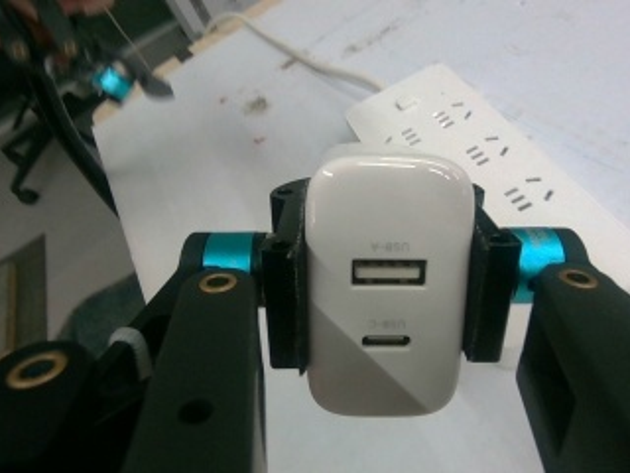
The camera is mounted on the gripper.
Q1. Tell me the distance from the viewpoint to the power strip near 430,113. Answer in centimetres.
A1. 29.7 centimetres

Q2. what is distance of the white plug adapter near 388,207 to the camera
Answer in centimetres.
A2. 8.7 centimetres

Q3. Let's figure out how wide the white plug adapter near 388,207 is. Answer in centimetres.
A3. 3.4 centimetres

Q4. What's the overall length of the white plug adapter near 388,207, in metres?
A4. 0.061 metres

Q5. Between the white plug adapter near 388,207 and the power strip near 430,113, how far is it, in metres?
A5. 0.231 metres

